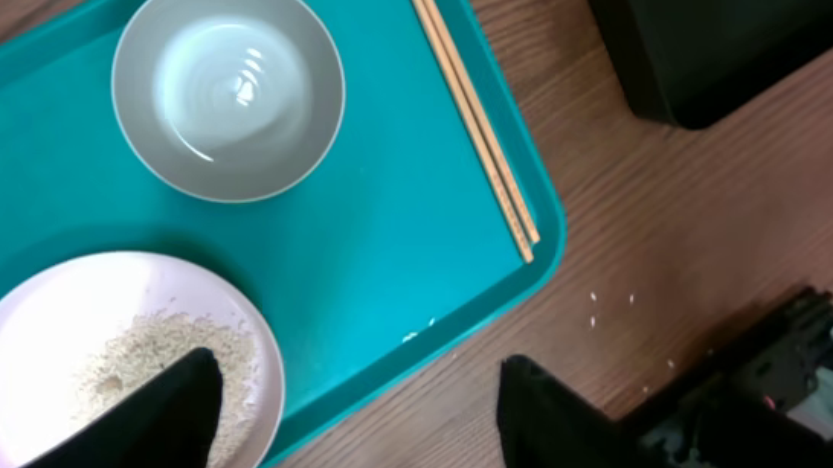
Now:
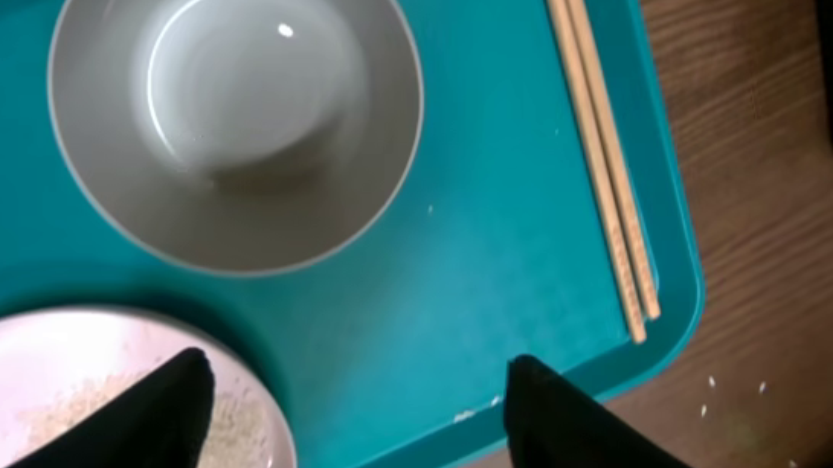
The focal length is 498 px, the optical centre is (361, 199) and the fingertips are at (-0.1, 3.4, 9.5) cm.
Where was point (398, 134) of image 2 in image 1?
[330, 109]
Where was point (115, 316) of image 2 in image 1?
[139, 259]
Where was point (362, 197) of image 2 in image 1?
[306, 156]
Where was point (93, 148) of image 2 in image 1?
[134, 129]
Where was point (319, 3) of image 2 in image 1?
[276, 33]
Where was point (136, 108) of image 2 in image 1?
[157, 110]
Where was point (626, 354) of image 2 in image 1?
[522, 273]
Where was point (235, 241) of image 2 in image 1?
[228, 189]
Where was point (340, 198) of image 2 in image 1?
[293, 159]
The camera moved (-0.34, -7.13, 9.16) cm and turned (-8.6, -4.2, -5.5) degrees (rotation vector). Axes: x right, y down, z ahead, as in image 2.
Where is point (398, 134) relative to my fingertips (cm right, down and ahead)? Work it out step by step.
Same point in image 1: (330, 109)
Lens distortion: small
With the camera's turn undone = (330, 109) rotated by (8.6, 4.2, 5.5) degrees = (379, 28)
Shift in y = 28 - 134 = -106 px
Pixels from centre = 28 - 199 = -171 px
Depth = (focal length * move down - pixels from centre * move ahead) / shift = (498 * (-7.13) - (-171) * 9.16) / (-106) = (-3550.74 - (-1566.36)) / (-106) = -1984.38 / (-106) = 18.7 cm
Right of the camera = (x - centre x) * depth / focal length = (398 - 361) * 18.7 / 498 = 1.4 cm
Down from the camera = (y - centre y) * depth / focal length = (134 - 199) * 18.7 / 498 = -2.4 cm
Offset = (right, down, depth) - fingertips = (1.4, -2.4, 18.7) - (-0.1, 3.4, 9.5) = (1.5, -5.8, 9.2) cm
Between the fingers? no
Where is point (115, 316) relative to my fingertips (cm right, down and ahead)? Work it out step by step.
Same point in image 1: (139, 259)
Lens distortion: small
With the camera's turn undone = (139, 259) rotated by (8.6, 4.2, 5.5) degrees = (181, 164)
Shift in y = 164 - 316 = -152 px
Pixels from centre = 164 - 199 = -35 px
Depth = (focal length * move down - pixels from centre * move ahead) / shift = (498 * (-7.13) - (-35) * 9.16) / (-152) = (-3550.74 - (-320.6)) / (-152) = -3230.14 / (-152) = 21.3 cm
Right of the camera = (x - centre x) * depth / focal length = (115 - 361) * 21.3 / 498 = -10.5 cm
Down from the camera = (y - centre y) * depth / focal length = (316 - 199) * 21.3 / 498 = 5.0 cm
Offset = (right, down, depth) - fingertips = (-10.5, 5.0, 21.3) - (-0.1, 3.4, 9.5) = (-10.4, 1.6, 11.8) cm
Between the fingers? no
